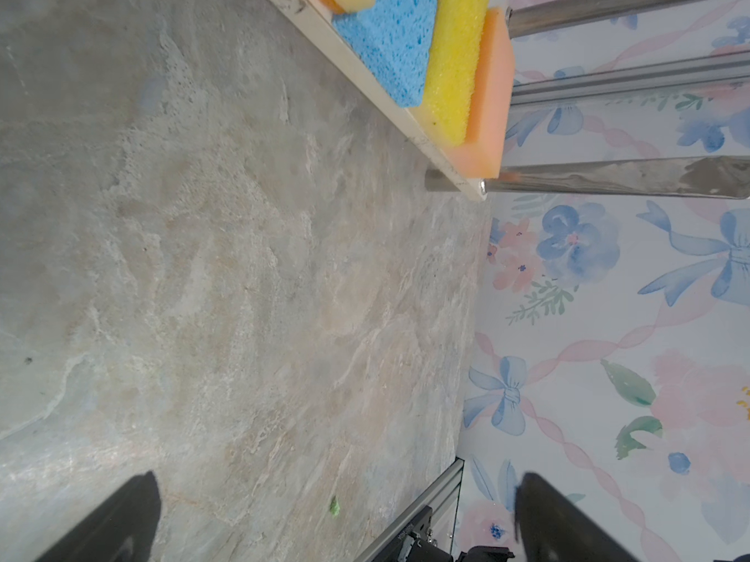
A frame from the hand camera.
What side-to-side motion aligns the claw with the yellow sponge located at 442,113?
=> The side offset from the fingertips to the yellow sponge located at 442,113 works out to 7cm right.
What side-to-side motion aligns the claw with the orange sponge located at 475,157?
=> The side offset from the fingertips to the orange sponge located at 475,157 works out to 12cm right.
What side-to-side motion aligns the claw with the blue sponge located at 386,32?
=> The side offset from the fingertips to the blue sponge located at 386,32 works out to 3cm right.
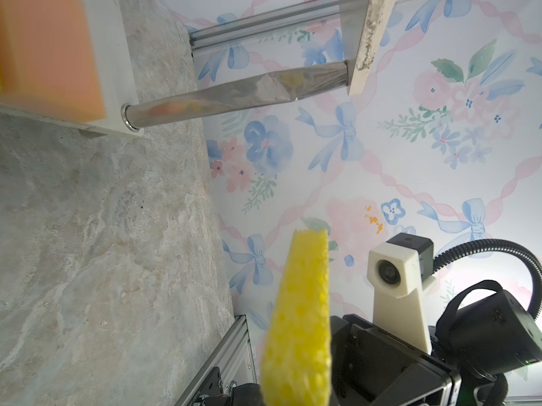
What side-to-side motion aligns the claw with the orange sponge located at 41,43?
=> The side offset from the fingertips to the orange sponge located at 41,43 works out to 19cm left.
